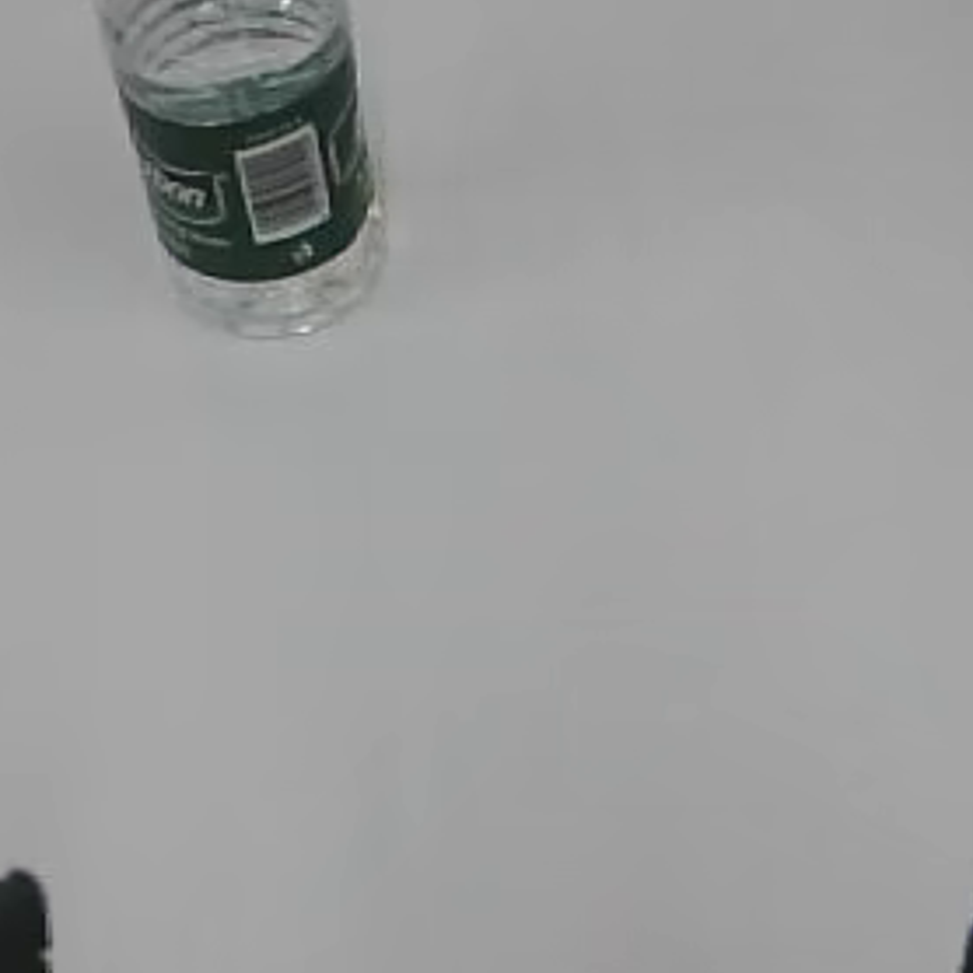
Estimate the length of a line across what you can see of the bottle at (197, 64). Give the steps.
Physical span ≈ 5.7 cm
Edges: (113, 79), (351, 38)
Apparent span = √((351 − 113)² + (79 − 38)²) = 242 px
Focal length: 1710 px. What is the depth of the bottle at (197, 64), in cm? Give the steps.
Distance from the camera = focal length × physical span / apparent span = 1710 × 5.7 / 242 = 40.3 cm
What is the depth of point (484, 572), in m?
0.419
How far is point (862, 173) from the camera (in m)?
0.497
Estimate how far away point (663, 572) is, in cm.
41.6
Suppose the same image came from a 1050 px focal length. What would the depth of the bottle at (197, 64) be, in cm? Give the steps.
Distance from the camera = focal length × physical span / apparent span = 1050 × 5.7 / 242 = 24.7 cm
